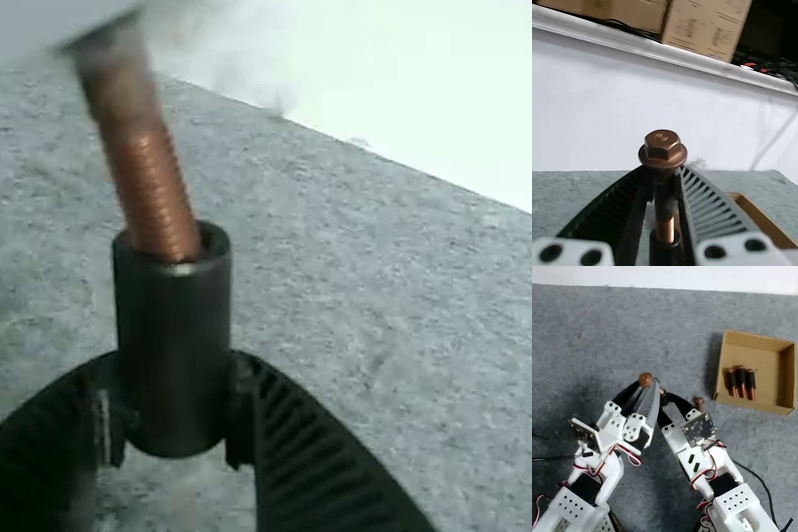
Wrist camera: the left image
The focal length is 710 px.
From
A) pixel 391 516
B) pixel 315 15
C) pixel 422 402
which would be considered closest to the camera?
pixel 391 516

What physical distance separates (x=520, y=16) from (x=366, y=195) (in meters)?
0.12

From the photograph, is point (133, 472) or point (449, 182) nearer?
point (133, 472)

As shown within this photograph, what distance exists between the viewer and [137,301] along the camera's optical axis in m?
0.11

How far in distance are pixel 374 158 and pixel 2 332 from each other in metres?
0.27

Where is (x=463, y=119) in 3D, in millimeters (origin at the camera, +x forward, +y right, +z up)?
(431, 117, 87)

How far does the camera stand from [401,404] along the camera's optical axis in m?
0.29

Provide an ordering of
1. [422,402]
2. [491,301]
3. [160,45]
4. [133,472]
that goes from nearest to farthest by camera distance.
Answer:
[133,472] < [422,402] < [491,301] < [160,45]

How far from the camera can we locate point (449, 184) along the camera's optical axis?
448 mm

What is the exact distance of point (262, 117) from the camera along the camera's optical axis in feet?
1.57

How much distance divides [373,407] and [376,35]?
247mm

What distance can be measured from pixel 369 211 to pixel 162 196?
31.0 centimetres

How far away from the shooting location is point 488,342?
329 millimetres

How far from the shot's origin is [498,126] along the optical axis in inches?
16.69

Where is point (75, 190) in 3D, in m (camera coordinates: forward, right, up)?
(0.363, -0.099, 0.039)

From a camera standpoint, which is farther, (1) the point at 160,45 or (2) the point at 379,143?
(1) the point at 160,45

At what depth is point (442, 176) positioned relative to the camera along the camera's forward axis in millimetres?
454

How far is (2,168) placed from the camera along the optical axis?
1.205 feet

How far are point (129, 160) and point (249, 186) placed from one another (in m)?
0.30

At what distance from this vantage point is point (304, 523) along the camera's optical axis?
8.9 centimetres

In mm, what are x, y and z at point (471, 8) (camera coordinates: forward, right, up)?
(401, 114, 143)

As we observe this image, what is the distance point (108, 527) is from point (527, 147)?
12.64 inches
